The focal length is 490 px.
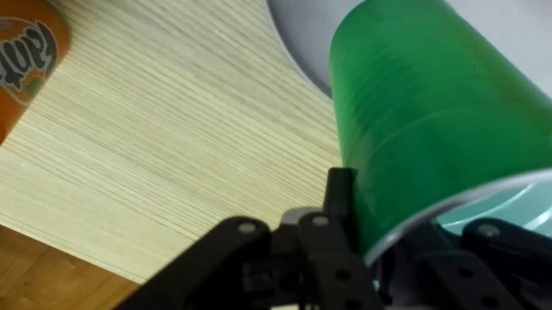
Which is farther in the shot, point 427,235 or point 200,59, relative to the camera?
point 200,59

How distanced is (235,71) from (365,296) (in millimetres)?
255

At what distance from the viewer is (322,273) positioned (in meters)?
0.10

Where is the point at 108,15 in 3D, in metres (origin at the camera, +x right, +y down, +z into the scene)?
(-0.106, -0.088, 0.304)

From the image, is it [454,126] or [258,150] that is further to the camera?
[258,150]

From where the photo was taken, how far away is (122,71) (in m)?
0.33

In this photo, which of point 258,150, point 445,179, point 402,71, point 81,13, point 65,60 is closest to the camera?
point 445,179

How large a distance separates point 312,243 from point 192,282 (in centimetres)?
3.0

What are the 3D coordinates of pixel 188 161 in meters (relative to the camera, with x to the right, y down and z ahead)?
(-0.069, 0.005, 0.382)

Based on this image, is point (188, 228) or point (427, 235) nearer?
point (427, 235)

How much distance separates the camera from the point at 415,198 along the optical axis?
0.397 ft

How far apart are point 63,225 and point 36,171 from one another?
0.07 m

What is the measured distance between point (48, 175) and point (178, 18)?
0.19 m

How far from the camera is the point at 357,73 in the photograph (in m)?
0.18

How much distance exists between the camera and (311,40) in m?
0.30

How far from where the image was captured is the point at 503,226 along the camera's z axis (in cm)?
12.5

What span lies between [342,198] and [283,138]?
223 mm

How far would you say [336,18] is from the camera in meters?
0.29

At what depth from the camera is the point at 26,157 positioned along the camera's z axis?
38.7 centimetres

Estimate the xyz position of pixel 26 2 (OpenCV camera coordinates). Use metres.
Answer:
(-0.148, -0.091, 0.284)

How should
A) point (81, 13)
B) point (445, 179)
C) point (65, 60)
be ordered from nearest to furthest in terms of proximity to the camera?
1. point (445, 179)
2. point (81, 13)
3. point (65, 60)

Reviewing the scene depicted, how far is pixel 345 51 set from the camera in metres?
0.20

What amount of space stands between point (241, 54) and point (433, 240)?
0.23 m
